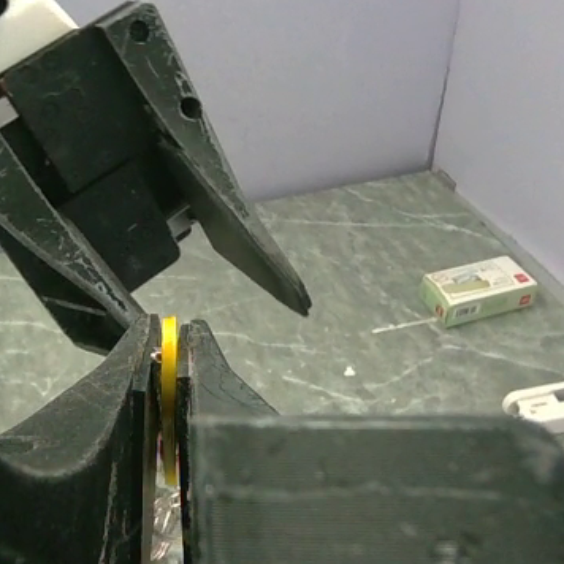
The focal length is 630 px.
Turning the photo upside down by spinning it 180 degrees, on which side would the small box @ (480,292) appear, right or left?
Left.

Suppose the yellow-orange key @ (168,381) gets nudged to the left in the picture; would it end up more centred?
No.

